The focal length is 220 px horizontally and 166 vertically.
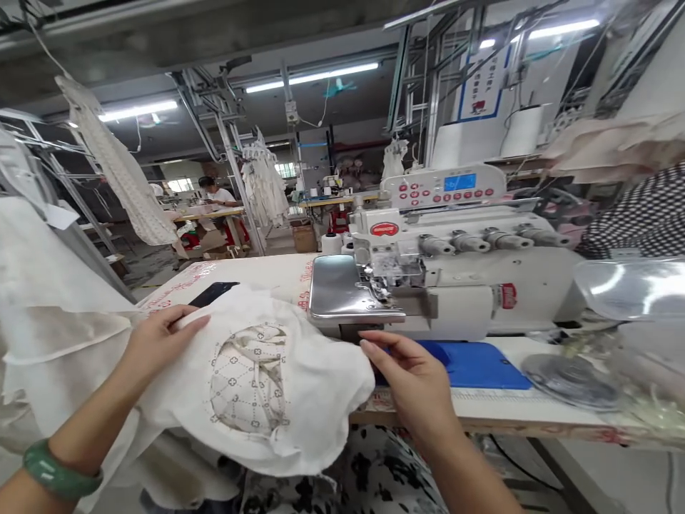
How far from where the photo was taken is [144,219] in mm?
964

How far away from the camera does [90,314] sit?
0.684 feet

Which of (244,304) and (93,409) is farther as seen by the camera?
(244,304)

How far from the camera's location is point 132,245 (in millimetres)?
3307

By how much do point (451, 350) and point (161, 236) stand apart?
4.421 feet

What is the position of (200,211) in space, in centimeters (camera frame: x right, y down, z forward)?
(-146.7, -62.9, 202.7)

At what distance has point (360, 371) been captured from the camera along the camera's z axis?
0.813 ft

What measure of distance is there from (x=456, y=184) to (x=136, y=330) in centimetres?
48.0

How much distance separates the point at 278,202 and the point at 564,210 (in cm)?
241.3

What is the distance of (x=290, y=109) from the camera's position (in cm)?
179.9

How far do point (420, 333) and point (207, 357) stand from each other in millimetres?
285

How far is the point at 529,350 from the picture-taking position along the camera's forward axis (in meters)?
0.348

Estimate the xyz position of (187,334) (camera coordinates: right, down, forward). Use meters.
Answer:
(-0.189, 0.127, 0.239)

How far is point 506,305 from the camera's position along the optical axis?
36.5 centimetres

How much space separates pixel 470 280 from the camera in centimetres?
33.1

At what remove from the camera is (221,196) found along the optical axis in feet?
8.468

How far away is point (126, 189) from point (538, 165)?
4.852 ft

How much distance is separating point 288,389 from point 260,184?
8.735 ft

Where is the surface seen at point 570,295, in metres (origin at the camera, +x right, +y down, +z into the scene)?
(0.283, 0.065, 0.368)
